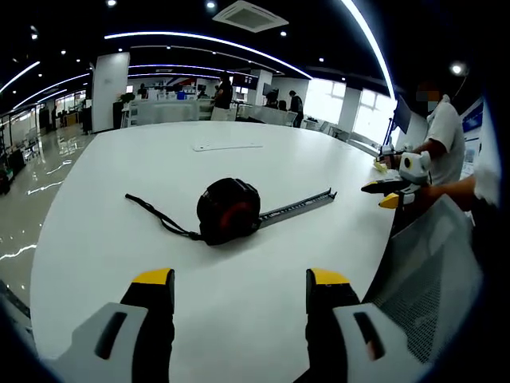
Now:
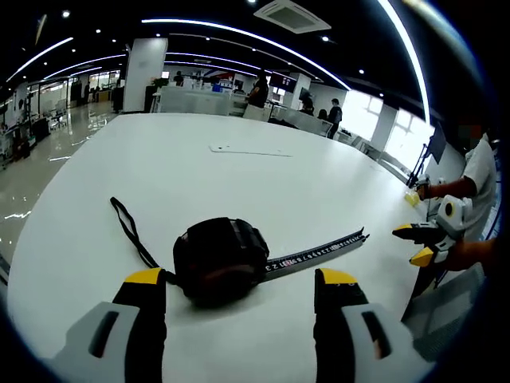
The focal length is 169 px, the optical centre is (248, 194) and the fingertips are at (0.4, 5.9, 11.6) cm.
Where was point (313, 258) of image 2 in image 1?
[292, 211]
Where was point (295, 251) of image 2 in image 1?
[278, 207]
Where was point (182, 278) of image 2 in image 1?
[204, 229]
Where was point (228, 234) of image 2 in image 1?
[234, 186]
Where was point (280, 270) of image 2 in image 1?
[270, 220]
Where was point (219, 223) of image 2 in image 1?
[227, 181]
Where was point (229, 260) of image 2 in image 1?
[237, 201]
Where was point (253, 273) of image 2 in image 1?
[253, 214]
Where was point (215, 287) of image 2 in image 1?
[228, 228]
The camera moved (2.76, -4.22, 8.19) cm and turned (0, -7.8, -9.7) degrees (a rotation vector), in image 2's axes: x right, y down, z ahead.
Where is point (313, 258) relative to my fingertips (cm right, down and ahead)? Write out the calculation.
In image 1: (292, 211)
Lens distortion: too large to triangulate
Depth by eye: about 21.3 cm
Right of the camera: about 9.2 cm
Down from the camera: about 9.1 cm
Offset = (right, down, depth) - fingertips = (9.2, 9.1, 21.3) - (0.4, 5.9, 11.6) = (8.8, 3.2, 9.7) cm
Between the fingers? no
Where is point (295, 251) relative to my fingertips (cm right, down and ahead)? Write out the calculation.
In image 1: (278, 207)
Lens distortion: too large to triangulate
Depth by eye: about 23.0 cm
Right of the camera: about 6.9 cm
Down from the camera: about 8.4 cm
Offset = (right, down, depth) - fingertips = (6.9, 8.4, 23.0) - (0.4, 5.9, 11.6) = (6.5, 2.5, 11.4) cm
Between the fingers? no
